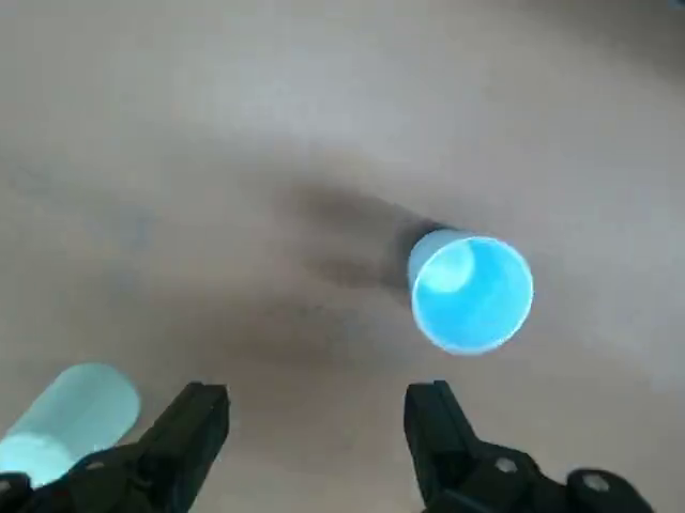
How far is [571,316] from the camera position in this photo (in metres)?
0.357

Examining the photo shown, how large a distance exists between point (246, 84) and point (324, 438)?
1.010 feet

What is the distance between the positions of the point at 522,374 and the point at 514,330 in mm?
132

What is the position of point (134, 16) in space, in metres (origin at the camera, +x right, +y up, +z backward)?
(-0.148, 0.171, -0.286)

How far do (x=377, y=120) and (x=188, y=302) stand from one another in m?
0.210

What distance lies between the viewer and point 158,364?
355 millimetres

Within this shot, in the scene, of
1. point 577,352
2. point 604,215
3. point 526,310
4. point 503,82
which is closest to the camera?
point 526,310

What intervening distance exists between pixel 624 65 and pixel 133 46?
358mm

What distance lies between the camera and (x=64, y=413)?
29.8 cm

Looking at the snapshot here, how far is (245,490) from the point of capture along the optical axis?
0.391 metres

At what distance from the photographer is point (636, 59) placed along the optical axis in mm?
304

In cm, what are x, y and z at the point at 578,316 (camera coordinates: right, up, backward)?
(20.2, -4.9, -35.7)

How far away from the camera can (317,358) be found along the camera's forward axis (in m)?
0.359

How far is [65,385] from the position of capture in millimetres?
327

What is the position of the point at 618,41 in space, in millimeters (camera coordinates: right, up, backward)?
(199, 161, -300)

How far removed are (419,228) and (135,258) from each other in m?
0.229

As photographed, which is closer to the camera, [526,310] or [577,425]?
[526,310]

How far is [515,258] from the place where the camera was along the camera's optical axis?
0.835 ft

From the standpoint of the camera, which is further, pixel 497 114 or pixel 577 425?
pixel 577 425

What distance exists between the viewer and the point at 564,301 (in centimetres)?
35.3

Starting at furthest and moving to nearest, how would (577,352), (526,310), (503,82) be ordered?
(577,352), (503,82), (526,310)

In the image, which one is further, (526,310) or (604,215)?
(604,215)

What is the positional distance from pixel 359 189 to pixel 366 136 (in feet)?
0.133
